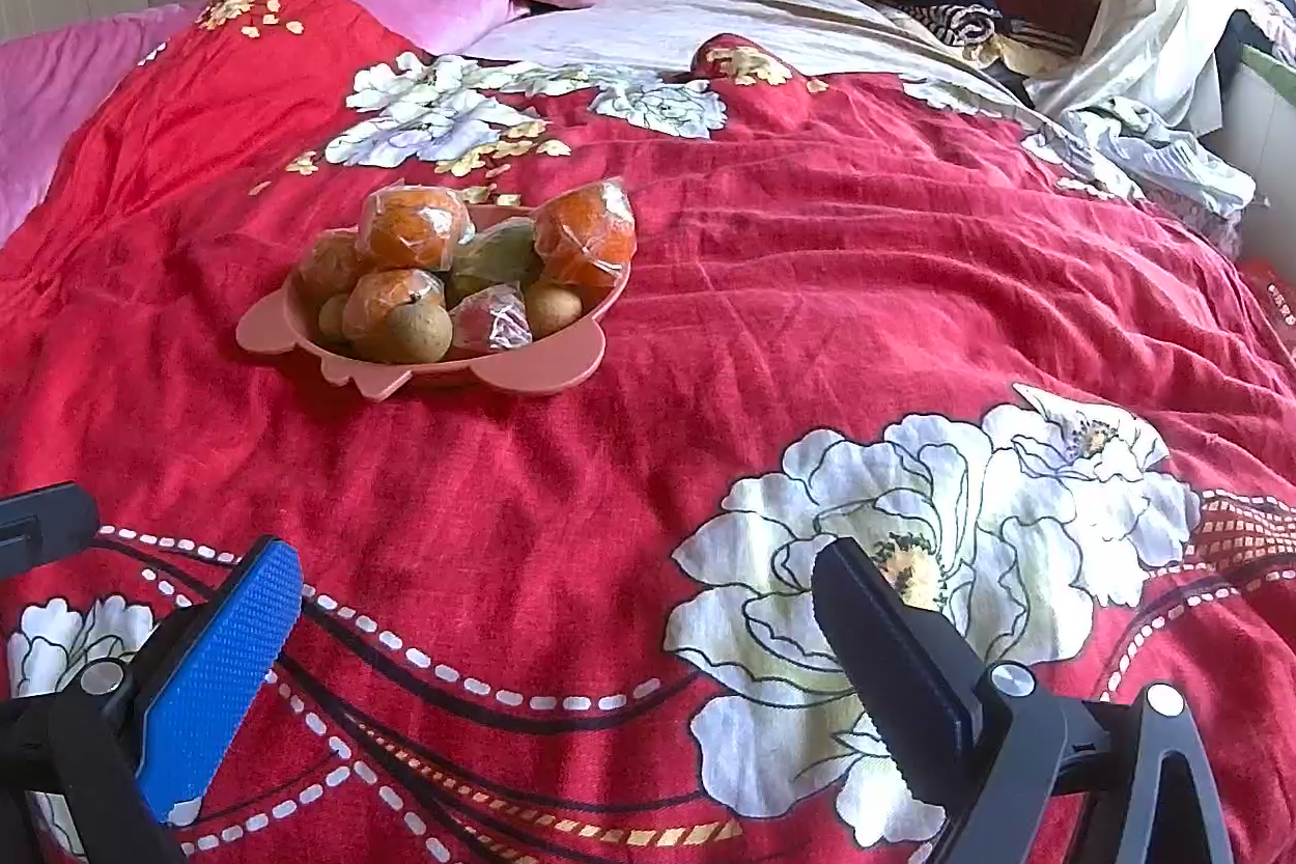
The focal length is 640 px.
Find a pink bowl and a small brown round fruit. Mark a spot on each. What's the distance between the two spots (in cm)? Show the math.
Pink bowl: pixel (278, 327), depth ≈ 24.8 cm
Small brown round fruit: pixel (421, 332), depth ≈ 21.4 cm
Difference in the image plane ≈ 7.0 cm
Depth difference = 24.8 - 21.4 = 3.4 cm
Straight-line distance = sqrt(difference in the image plane^2 + depth difference^2) = sqrt(7.0^2 + 3.4^2) = 7.8 cm
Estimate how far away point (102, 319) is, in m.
0.283
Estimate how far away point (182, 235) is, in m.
0.353
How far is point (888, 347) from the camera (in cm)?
21.0
